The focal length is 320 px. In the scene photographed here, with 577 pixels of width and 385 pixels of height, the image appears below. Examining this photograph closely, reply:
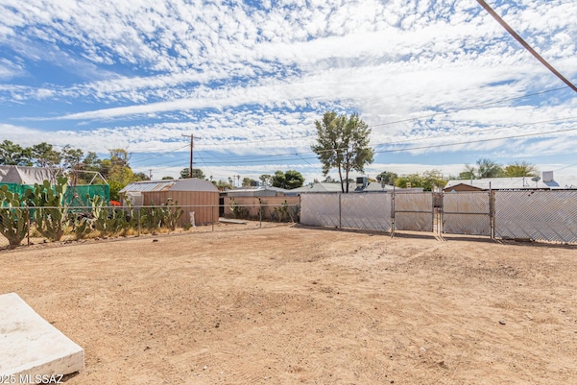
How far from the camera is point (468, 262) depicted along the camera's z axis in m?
8.83

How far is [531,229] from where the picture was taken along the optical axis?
40.5 feet

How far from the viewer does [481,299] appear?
19.1 ft

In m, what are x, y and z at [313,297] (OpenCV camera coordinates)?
(0.45, 1.90, 5.85)

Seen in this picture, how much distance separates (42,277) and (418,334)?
25.6 ft

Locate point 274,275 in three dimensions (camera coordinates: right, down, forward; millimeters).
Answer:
(-335, 1929, 7526)

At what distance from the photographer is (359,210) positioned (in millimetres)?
17317

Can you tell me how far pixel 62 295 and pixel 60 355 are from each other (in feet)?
11.0

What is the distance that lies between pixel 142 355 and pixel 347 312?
2.93m

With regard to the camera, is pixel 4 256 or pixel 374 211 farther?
pixel 374 211

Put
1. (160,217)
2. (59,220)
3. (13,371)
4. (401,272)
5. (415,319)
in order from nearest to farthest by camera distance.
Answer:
(13,371)
(415,319)
(401,272)
(59,220)
(160,217)

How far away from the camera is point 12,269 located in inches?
319

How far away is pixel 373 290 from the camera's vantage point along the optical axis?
20.7 ft

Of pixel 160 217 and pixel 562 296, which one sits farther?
pixel 160 217

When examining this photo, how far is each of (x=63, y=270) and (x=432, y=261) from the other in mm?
9682

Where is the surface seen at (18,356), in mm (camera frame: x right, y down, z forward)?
(-2636, 1605, 3148)

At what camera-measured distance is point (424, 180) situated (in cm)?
6022

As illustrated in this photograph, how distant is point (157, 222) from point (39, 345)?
13.4m

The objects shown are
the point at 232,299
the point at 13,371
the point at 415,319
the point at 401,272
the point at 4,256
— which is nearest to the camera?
the point at 13,371

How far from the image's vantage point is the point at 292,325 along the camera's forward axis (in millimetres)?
4558

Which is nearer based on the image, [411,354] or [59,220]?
[411,354]

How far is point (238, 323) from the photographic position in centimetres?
465

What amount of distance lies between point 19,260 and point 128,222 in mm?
5890
